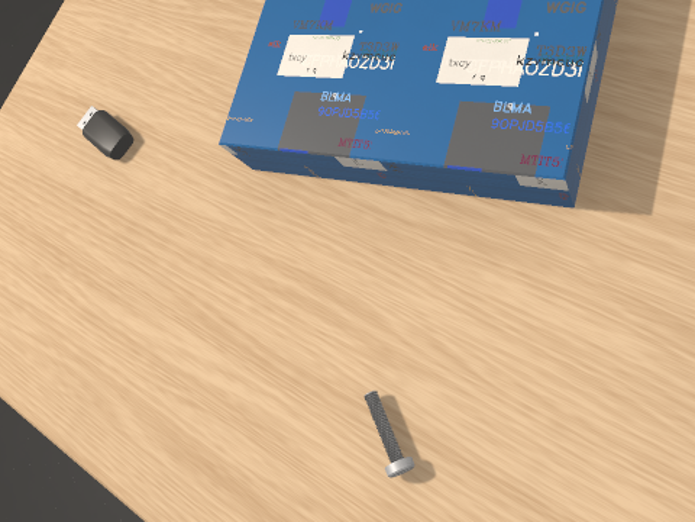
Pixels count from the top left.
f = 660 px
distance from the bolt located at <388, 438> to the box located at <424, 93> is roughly 139 mm
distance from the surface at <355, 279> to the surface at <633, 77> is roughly 144 mm
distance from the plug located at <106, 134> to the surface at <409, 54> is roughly 185 mm
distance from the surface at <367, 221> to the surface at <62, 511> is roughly 1344 mm
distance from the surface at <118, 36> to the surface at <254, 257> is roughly 183 mm
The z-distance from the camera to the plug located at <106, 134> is 373 mm.
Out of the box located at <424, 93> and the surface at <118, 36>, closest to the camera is the box located at <424, 93>.
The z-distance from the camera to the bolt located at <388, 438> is 261 mm.
